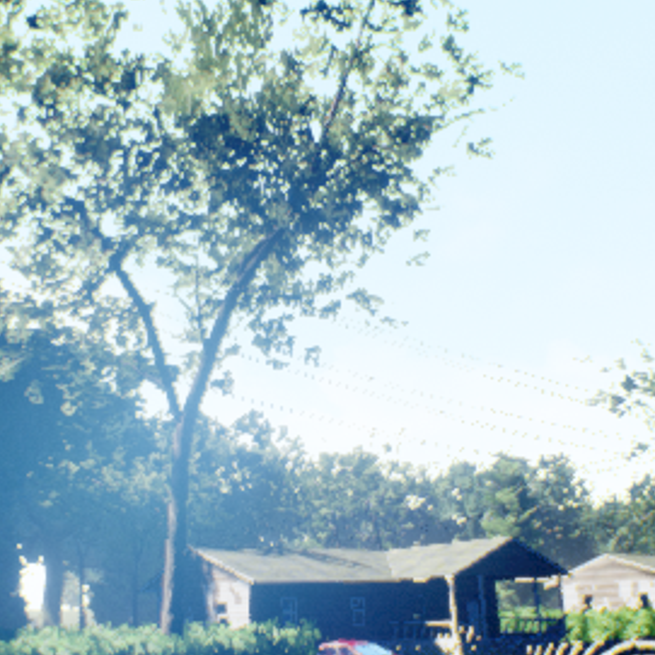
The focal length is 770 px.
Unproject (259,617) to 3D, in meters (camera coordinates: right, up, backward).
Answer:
(-3.63, -15.34, -39.07)

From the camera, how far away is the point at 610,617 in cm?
5162

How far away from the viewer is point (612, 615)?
2043 inches

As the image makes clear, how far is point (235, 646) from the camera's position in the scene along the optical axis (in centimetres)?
2070

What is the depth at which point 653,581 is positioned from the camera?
6174 centimetres

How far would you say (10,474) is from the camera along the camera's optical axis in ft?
189

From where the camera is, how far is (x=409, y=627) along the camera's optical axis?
45.6 meters

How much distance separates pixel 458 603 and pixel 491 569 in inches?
233

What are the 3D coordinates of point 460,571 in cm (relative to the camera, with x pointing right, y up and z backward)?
(716, -1358, -4186)

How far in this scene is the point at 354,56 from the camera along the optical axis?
876 inches

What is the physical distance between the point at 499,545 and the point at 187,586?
722 inches

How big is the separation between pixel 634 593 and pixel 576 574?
5287mm

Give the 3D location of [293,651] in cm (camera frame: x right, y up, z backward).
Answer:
(-103, -949, -2165)

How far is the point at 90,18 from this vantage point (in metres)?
19.7

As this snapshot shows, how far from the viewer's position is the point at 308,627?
22607mm
